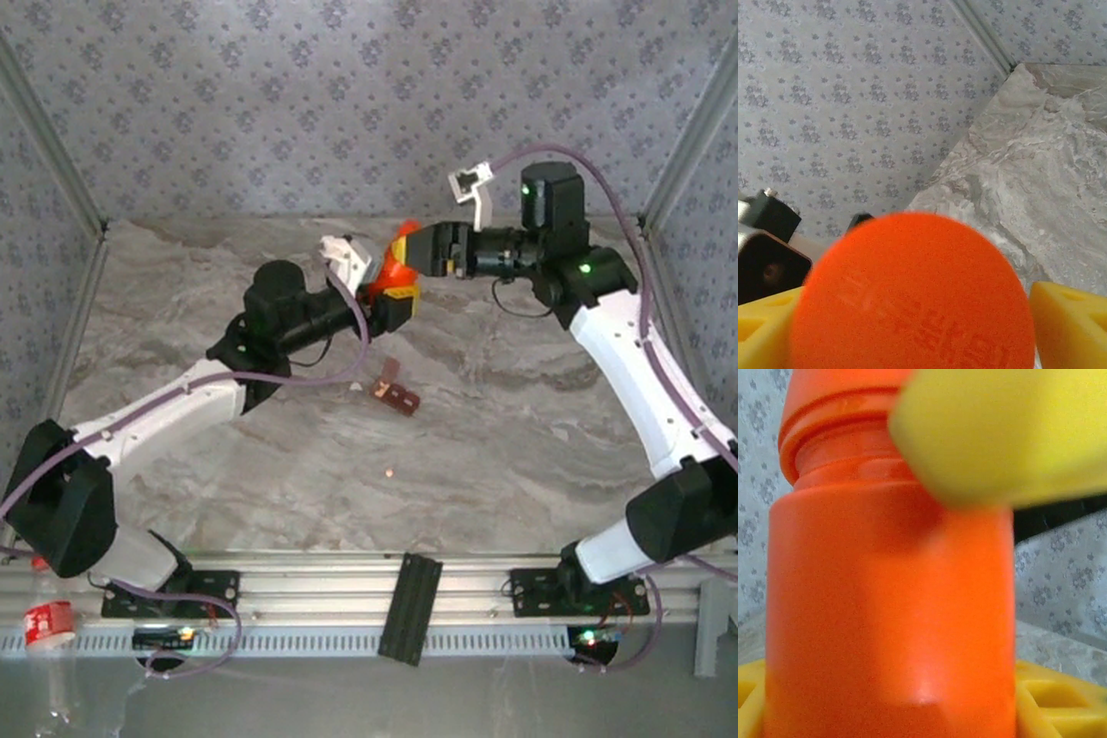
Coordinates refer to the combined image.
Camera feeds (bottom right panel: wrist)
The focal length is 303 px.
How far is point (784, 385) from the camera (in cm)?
53.7
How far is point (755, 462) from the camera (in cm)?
52.9
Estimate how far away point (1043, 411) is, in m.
0.03
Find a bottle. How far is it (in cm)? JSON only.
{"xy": [890, 615], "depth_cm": 4.7}
